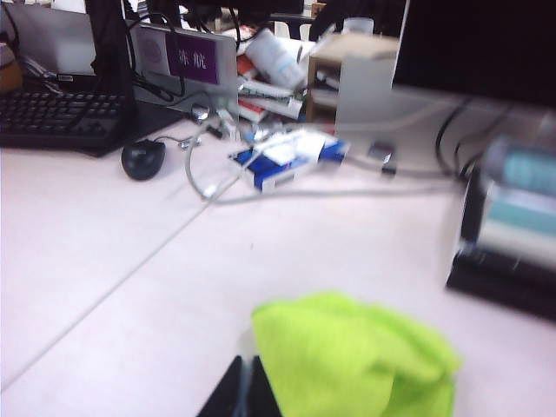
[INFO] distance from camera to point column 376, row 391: 27.7 cm
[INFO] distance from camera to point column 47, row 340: 37.3 cm
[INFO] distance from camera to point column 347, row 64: 63.0 cm
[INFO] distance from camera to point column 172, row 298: 41.8 cm
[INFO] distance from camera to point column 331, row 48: 75.1 cm
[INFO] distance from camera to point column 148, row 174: 60.7 cm
